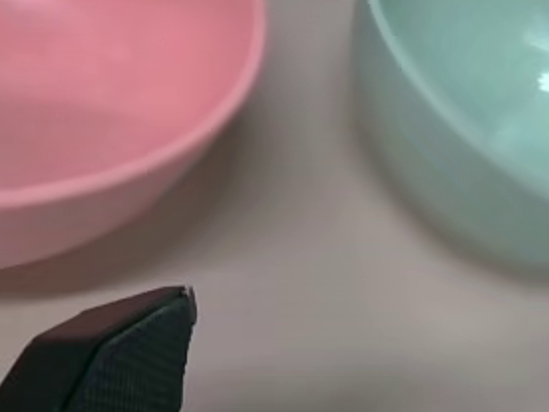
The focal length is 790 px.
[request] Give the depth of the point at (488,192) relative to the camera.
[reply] 7.7 in
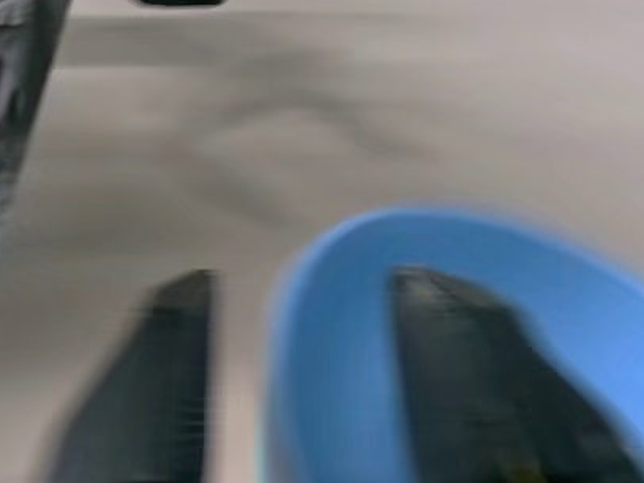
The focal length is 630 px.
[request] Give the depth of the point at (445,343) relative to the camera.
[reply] 3.2 in
